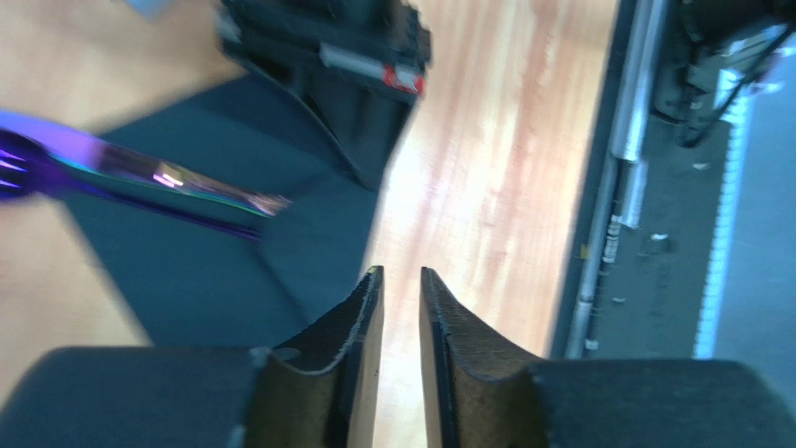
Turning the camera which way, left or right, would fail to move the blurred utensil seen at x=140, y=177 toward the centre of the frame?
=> right
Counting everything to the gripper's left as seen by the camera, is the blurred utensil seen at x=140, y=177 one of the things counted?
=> yes
